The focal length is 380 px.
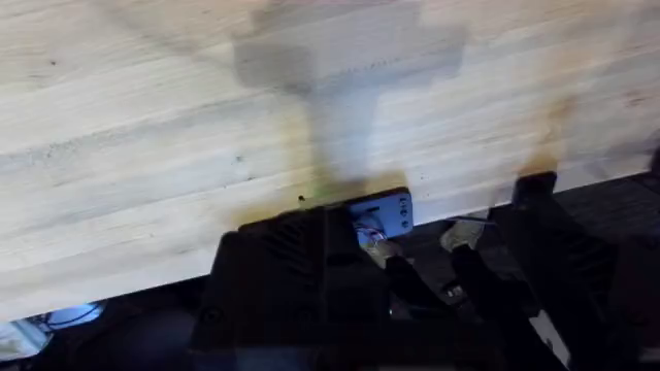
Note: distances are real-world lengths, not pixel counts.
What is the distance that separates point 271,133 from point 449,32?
177 mm

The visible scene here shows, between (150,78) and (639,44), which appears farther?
(639,44)

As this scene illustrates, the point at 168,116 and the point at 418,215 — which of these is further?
the point at 418,215

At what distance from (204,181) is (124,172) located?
0.074 m

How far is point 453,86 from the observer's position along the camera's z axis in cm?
34.6

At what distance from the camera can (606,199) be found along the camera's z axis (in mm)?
1365

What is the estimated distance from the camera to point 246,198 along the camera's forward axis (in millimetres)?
403

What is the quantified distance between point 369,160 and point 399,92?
3.09 inches

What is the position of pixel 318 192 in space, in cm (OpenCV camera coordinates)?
(-1.0, 0.3, 41.1)

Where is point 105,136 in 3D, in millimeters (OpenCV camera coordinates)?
(-196, -47, 333)

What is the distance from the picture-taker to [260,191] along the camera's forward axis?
39.9 centimetres

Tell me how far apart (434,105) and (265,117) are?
160 mm

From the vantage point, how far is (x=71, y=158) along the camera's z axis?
34.2 centimetres

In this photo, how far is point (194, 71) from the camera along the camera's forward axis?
305 mm

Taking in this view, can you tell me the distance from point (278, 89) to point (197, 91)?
6.8cm

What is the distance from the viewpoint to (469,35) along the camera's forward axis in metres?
0.316

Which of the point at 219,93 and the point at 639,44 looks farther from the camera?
the point at 639,44

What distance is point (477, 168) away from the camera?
41.9 cm

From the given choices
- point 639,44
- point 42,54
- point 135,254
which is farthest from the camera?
point 135,254

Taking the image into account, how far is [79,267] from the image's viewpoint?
0.437 meters

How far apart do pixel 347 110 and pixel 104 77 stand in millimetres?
202

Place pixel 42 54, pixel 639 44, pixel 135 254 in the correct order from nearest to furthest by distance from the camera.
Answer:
pixel 42 54 < pixel 639 44 < pixel 135 254

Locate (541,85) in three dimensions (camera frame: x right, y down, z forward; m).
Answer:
(0.205, -0.100, 0.358)
